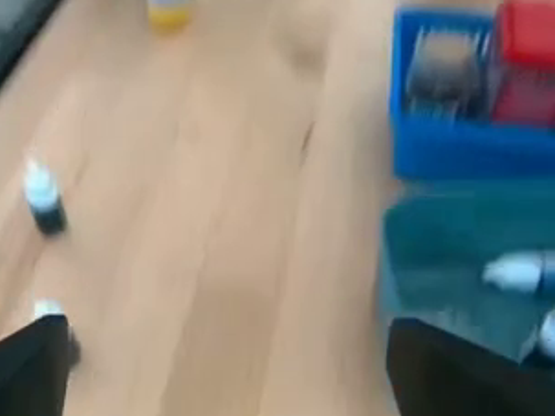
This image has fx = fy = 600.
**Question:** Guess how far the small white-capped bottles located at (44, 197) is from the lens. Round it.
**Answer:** 13 inches

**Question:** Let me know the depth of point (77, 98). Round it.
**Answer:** 17 inches

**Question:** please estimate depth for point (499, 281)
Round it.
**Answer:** 13 inches

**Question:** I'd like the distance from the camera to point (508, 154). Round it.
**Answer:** 14 inches

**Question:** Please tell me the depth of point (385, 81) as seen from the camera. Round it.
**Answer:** 18 inches

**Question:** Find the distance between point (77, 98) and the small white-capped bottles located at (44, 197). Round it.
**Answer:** 5 inches

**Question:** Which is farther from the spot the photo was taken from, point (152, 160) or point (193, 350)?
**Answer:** Point (152, 160)

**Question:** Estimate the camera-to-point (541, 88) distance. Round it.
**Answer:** 14 inches

